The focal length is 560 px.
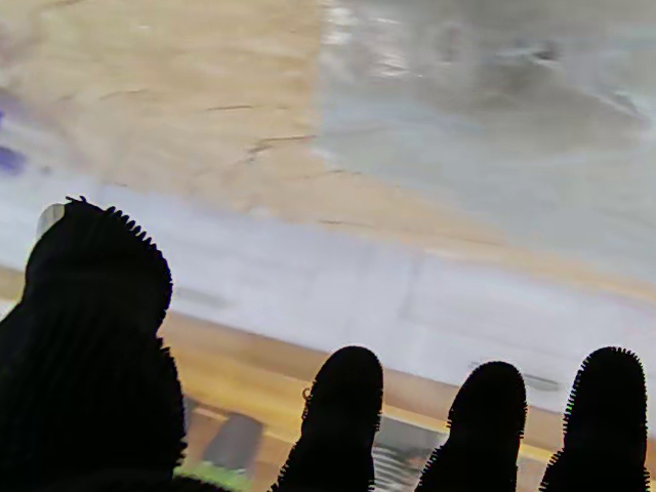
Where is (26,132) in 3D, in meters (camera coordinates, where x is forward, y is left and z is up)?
(0.614, 0.292, 0.110)

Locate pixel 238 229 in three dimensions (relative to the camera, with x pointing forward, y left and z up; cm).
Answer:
(63.3, 9.3, 1.7)

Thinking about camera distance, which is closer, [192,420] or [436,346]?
[436,346]

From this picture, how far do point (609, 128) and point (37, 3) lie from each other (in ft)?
1.00

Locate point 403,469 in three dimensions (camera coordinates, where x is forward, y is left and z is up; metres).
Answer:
(0.464, -0.065, -0.191)

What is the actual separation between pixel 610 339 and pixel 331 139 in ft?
0.97

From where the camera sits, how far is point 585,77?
214mm

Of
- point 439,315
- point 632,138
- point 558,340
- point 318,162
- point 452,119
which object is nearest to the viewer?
point 632,138

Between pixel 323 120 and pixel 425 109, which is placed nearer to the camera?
pixel 425 109

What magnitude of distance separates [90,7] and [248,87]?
3.33 inches

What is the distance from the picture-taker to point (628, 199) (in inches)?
11.42

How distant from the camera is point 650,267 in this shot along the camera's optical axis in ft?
1.20

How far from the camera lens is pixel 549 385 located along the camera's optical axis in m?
0.46

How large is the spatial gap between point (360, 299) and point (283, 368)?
0.10 meters

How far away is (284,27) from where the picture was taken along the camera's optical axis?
265mm

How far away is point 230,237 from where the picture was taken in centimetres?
63.3

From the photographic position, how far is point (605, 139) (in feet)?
0.81

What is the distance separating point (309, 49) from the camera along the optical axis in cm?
27.4

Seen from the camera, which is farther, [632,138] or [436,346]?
[436,346]

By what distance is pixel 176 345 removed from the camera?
2.025 feet

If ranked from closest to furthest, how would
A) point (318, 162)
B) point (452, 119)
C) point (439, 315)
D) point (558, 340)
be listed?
point (452, 119) < point (318, 162) < point (558, 340) < point (439, 315)

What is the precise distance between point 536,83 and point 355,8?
0.08m

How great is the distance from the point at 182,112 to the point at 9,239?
1.498 ft
